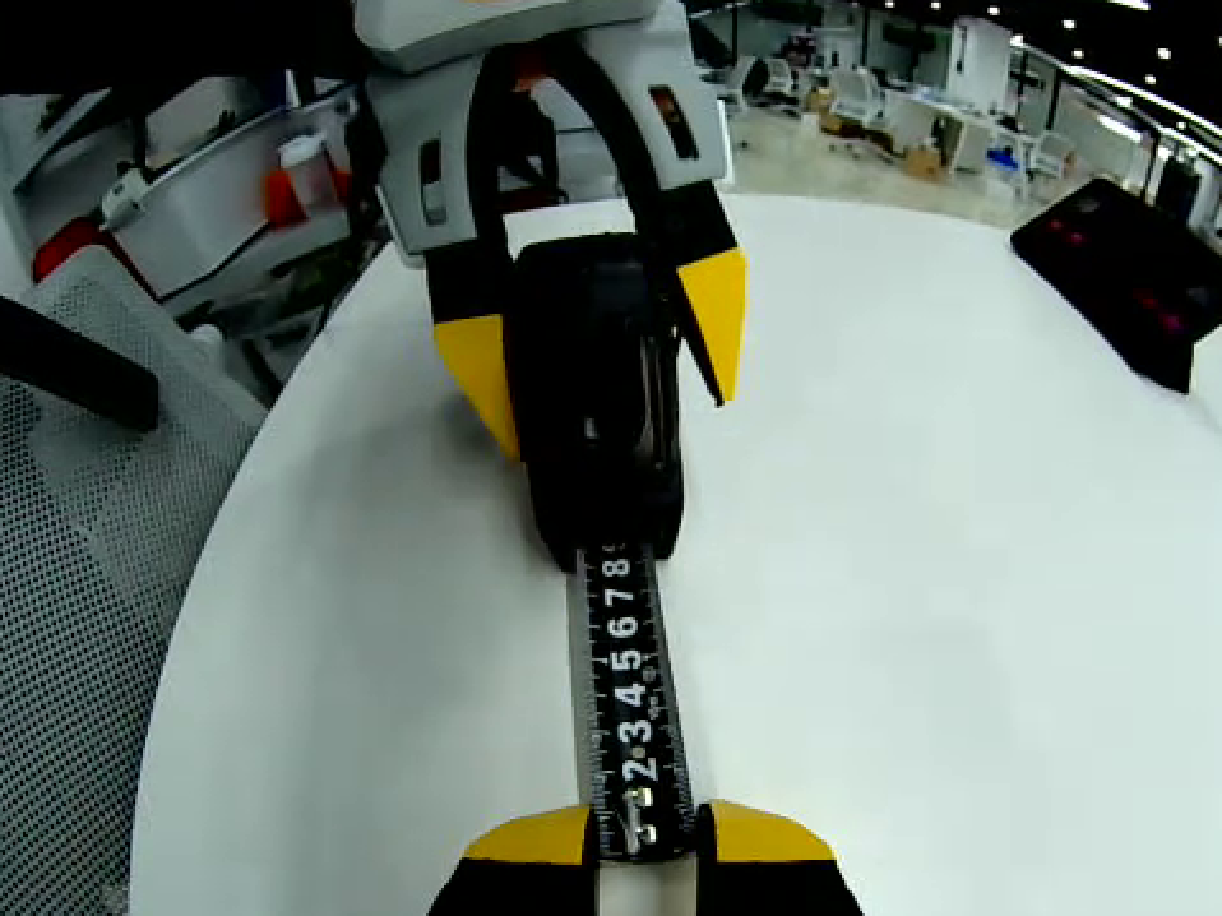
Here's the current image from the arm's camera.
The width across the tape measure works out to 0.02 m.
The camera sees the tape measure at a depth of 0.14 m.
